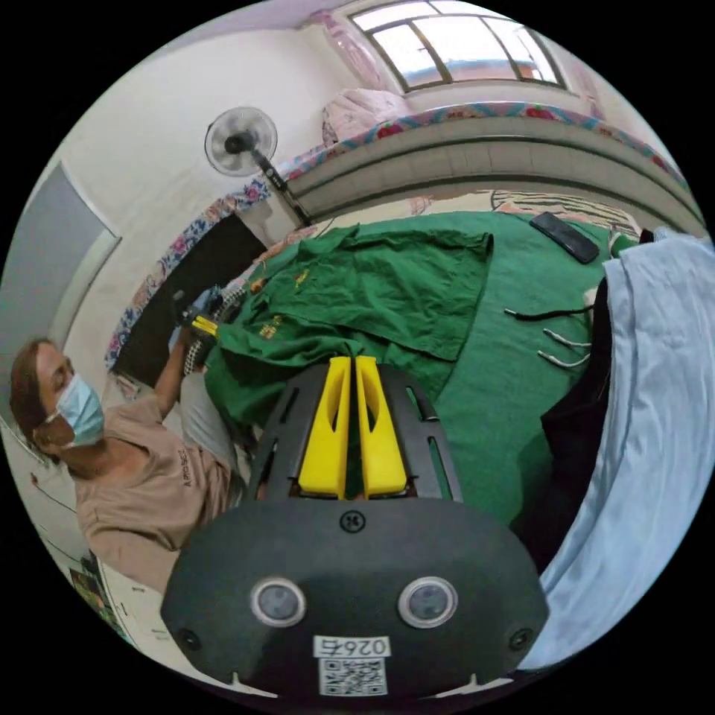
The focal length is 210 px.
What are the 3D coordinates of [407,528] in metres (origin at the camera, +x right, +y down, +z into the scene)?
(0.013, 0.042, 0.043)

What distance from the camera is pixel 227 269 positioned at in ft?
4.004

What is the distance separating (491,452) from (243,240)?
1763 mm

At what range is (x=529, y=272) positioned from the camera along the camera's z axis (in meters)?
0.312

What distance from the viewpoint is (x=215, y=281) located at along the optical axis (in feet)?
3.876

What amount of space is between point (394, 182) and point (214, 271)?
1.343 meters

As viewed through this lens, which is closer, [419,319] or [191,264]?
[419,319]

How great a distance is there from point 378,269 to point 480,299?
27.3 cm

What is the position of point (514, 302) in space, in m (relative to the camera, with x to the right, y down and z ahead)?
(0.283, -0.109, 0.306)

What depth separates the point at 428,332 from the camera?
0.356 meters

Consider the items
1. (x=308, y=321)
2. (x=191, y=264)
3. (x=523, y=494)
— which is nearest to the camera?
(x=523, y=494)

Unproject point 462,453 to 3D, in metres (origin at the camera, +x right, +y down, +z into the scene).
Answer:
(0.144, 0.125, 0.252)

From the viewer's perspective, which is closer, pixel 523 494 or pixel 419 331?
pixel 523 494

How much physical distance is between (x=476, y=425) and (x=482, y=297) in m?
0.235

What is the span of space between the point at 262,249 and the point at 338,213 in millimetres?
681

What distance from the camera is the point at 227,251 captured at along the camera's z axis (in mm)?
1185

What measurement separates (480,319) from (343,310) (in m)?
0.296

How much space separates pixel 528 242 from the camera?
0.338m

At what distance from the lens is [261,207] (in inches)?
52.64

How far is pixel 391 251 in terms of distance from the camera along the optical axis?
53.4 centimetres

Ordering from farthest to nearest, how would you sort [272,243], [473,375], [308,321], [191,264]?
[272,243]
[191,264]
[308,321]
[473,375]

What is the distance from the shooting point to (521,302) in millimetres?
298

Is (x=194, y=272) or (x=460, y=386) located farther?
(x=194, y=272)
